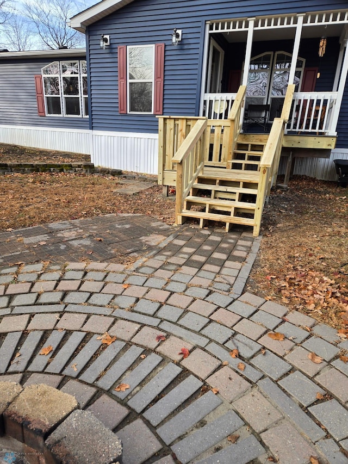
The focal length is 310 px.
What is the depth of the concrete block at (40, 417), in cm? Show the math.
Edges: (57, 389), (14, 438)
Actual size ≈ 27.7 cm
Apparent size = √((57 − 14)² + (438 − 389)²) = 65 px
Depth = focal length × actual size ÷ apparent size = 310 × 27.7 ÷ 65 = 132.1 cm
